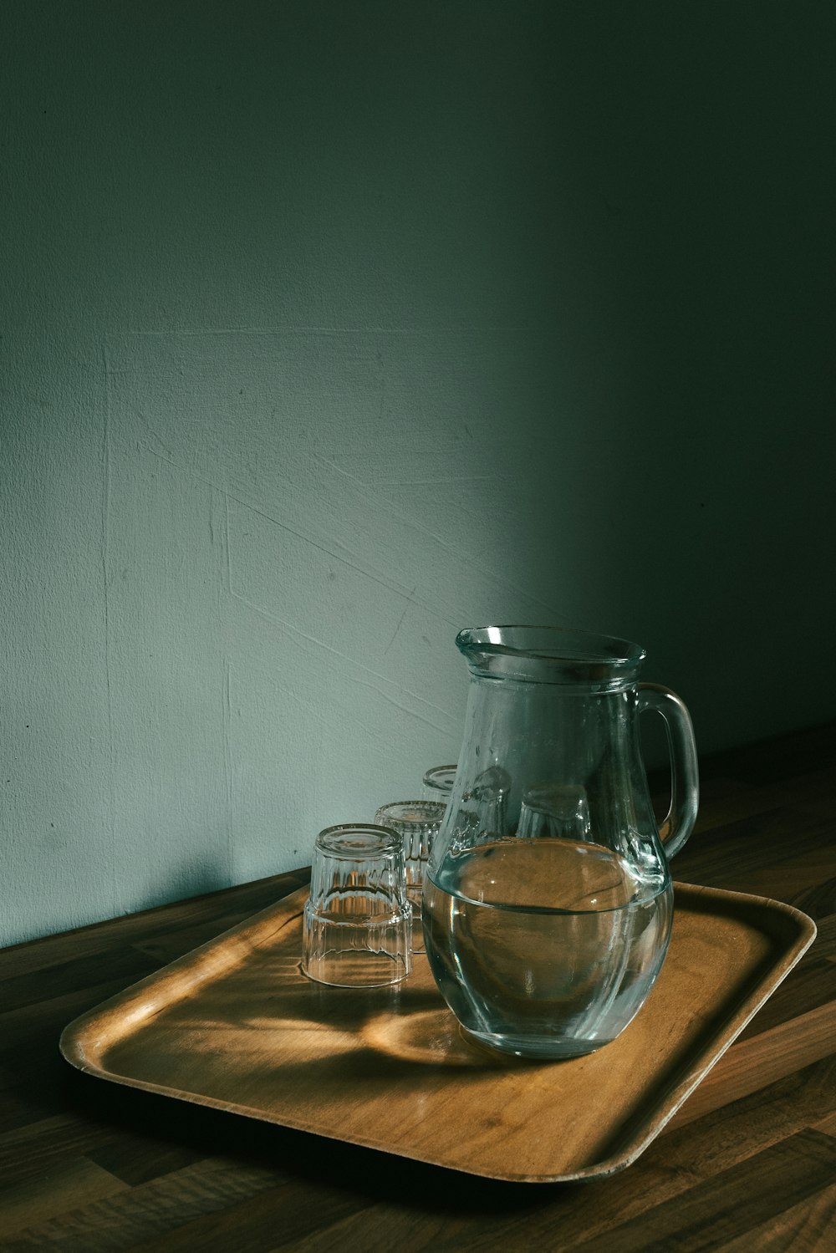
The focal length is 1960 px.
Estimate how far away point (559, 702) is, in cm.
99.0
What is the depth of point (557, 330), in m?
1.45
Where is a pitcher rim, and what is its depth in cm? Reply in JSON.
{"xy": [544, 648], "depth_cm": 108.6}
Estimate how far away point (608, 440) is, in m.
1.51
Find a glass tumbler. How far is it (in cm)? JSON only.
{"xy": [358, 909], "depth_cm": 113.2}
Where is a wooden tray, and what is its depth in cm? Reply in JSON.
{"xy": [424, 1052], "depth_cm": 101.7}
